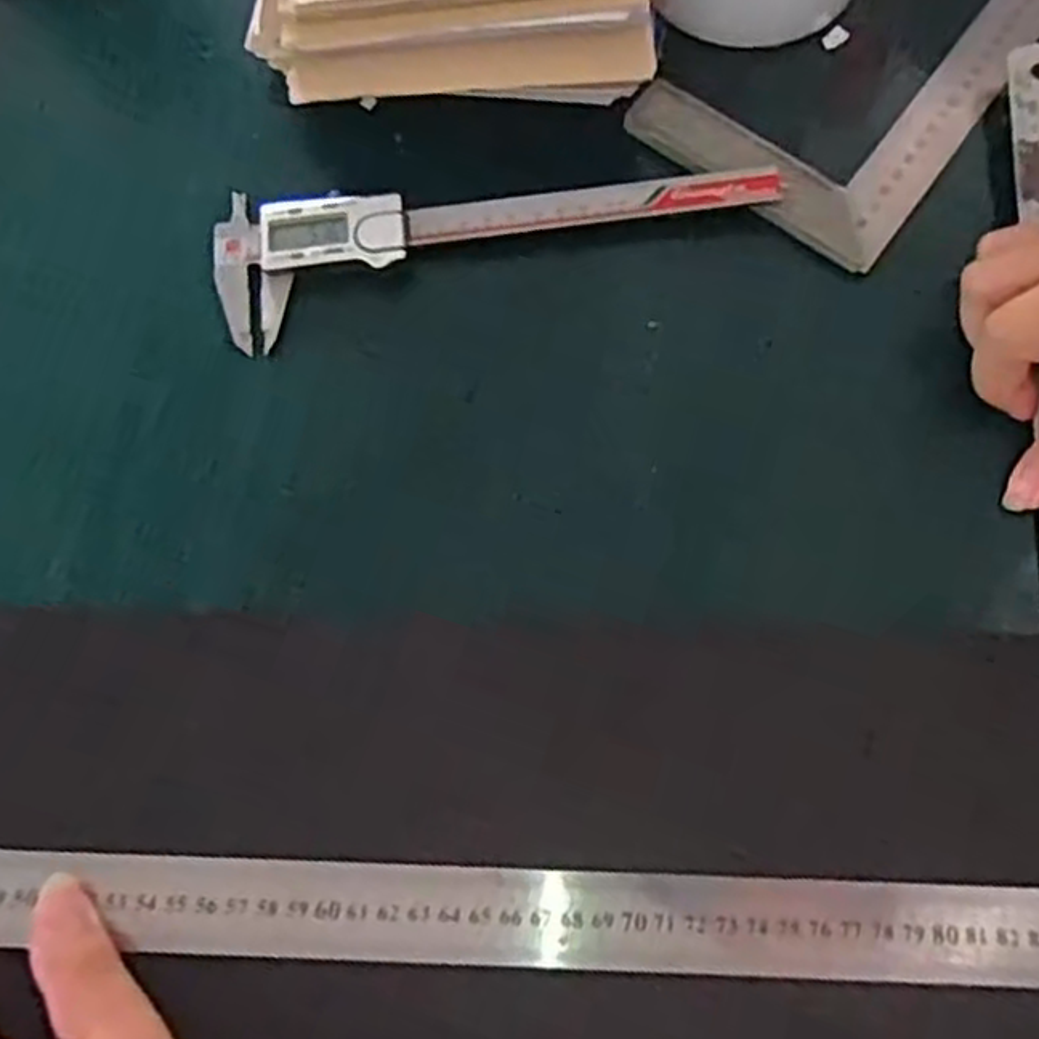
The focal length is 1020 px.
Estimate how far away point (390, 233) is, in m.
0.418
